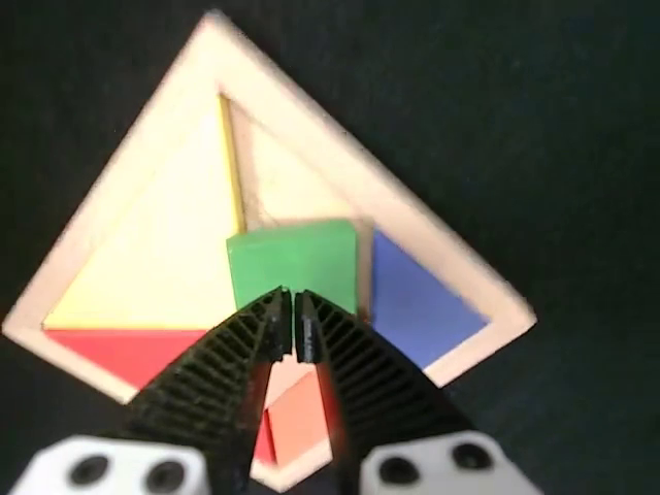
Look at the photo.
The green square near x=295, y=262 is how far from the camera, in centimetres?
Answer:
12.3 centimetres.
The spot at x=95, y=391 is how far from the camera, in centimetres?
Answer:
17.5 centimetres.
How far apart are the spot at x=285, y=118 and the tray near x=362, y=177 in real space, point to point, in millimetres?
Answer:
25 millimetres.
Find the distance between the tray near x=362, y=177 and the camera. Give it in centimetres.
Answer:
12.2 centimetres.
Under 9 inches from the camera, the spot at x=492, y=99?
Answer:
Yes.
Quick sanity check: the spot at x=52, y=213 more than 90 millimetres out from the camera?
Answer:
Yes.
